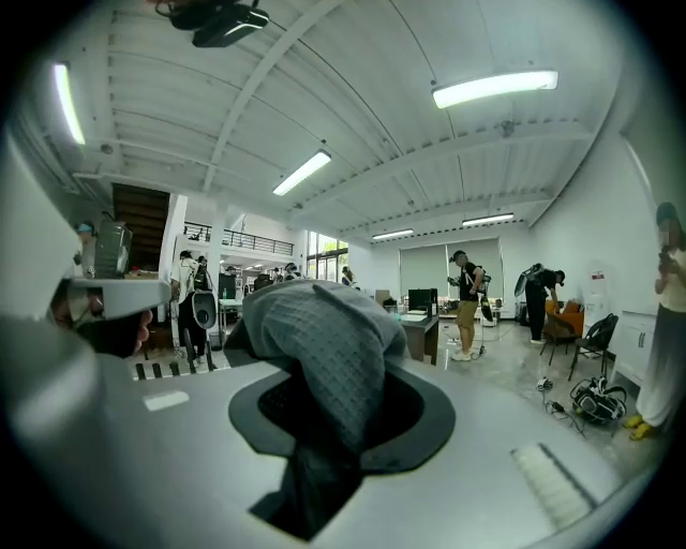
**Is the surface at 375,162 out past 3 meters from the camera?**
no

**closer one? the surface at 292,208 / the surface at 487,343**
the surface at 487,343

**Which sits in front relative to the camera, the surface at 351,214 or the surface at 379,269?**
the surface at 351,214

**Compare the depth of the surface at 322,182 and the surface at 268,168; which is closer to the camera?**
the surface at 268,168

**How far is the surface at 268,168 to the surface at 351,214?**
2.12 meters

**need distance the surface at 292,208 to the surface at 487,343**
4.79 meters

